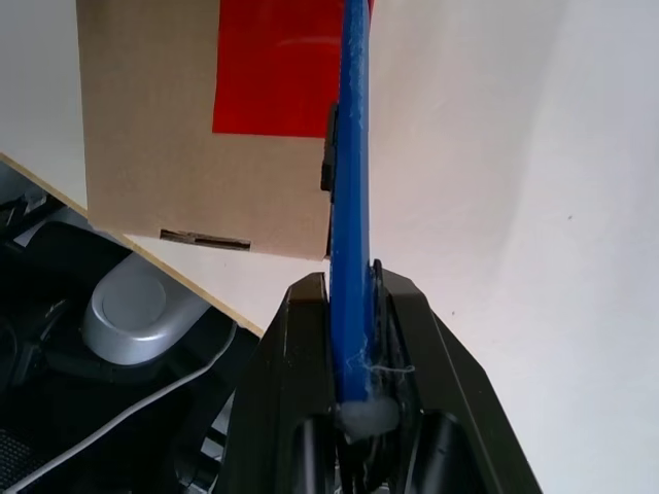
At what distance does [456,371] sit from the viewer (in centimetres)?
6.5

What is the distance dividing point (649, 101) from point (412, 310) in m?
0.177

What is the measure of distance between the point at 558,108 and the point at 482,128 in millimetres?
34

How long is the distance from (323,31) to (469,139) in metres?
0.094

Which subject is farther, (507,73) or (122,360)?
(122,360)

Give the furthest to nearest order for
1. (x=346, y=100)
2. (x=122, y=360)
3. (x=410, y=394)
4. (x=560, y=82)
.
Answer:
(x=122, y=360), (x=560, y=82), (x=346, y=100), (x=410, y=394)

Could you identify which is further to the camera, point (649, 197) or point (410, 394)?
point (649, 197)

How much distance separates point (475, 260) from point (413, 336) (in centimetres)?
15.2

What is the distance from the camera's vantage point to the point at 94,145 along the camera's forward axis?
14.3cm

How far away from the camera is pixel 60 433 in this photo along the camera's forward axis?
1.076ft

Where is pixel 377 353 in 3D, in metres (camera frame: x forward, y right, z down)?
(0.068, 0.009, 0.018)

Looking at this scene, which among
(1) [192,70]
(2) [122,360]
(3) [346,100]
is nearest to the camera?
(3) [346,100]

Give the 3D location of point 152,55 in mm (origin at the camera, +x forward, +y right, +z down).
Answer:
(134, -57, -63)

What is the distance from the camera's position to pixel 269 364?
67 millimetres

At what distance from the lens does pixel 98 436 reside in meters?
0.319

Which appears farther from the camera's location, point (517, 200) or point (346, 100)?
point (517, 200)

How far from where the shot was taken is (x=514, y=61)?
176 mm

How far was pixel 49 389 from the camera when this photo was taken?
33.5cm

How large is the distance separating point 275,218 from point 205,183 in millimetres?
28

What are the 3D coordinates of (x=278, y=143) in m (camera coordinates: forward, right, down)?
(0.140, -0.015, -0.035)

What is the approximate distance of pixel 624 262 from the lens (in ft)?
0.654

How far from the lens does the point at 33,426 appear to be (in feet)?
1.061

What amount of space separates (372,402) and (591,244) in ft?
0.611
